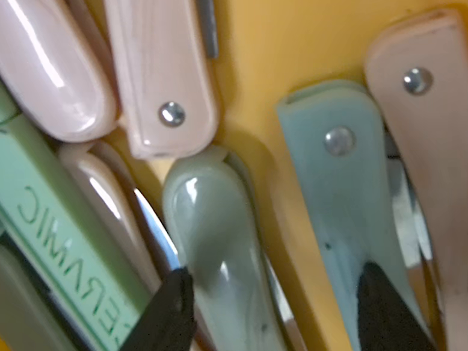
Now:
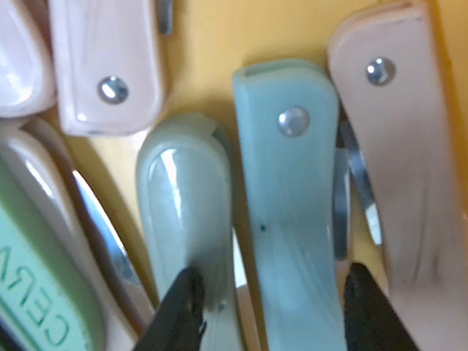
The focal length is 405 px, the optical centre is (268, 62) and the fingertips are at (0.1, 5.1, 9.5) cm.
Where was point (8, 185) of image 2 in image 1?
[78, 202]
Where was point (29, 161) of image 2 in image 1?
[96, 181]
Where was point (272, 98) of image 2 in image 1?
[317, 119]
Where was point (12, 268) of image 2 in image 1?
[84, 279]
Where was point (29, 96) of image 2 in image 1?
[93, 122]
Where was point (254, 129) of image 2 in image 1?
[303, 151]
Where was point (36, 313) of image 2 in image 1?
[106, 322]
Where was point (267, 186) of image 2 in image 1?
[325, 205]
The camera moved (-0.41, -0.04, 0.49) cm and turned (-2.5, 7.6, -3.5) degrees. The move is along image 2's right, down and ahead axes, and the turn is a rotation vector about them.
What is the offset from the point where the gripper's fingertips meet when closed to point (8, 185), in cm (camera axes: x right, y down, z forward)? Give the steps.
In image 1: (78, 202)
Lens distortion: small
Corrected for the turn = (78, 202) rotated by (2.5, -7.6, 3.5) degrees = (3, 178)
Parallax in y = 178 − 185 = -7 px, too small to triangulate
Depth by eye ≈ 8.5 cm
Right of the camera ≈ -5.5 cm
Down from the camera ≈ 2.4 cm
Offset = (right, down, depth) − fingertips = (-5.5, 2.4, 8.5) − (0.1, 5.1, 9.5) = (-5.6, -2.7, -1.0) cm
Would the fingertips close on that exact spot? no
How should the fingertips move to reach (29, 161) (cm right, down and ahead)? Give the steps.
In image 1: (96, 181)
Lens distortion: small
Corrected for the turn = (96, 181) rotated by (2.5, -7.6, 3.5) degrees = (24, 157)
Parallax in x = 24 − 29 = -5 px, too small to triangulate
Depth by eye ≈ 8.6 cm
Right of the camera = (x − centre x) × depth ÷ focal length = (29 − 268) × 8.6 ÷ 405 = -5.1 cm
Down from the camera = (y − centre y) × depth ÷ focal length = (161 − 62) × 8.6 ÷ 405 = 2.1 cm
Offset = (right, down, depth) − fingertips = (-5.1, 2.1, 8.6) − (0.1, 5.1, 9.5) = (-5.2, -3.0, -0.9) cm
Would the fingertips close on that exact spot? no
